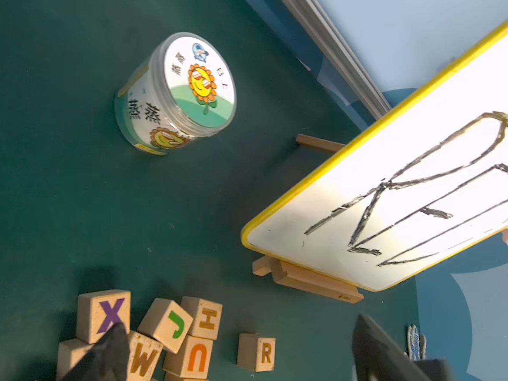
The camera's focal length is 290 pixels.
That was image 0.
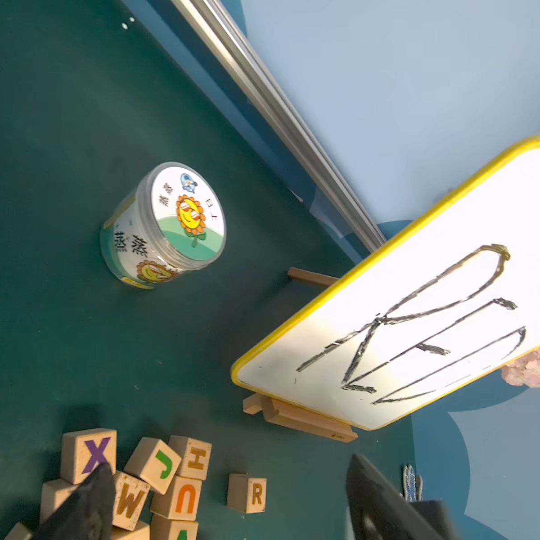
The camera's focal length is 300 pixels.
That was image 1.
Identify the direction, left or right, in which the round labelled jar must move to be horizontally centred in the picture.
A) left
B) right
B) right
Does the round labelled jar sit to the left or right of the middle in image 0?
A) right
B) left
B) left
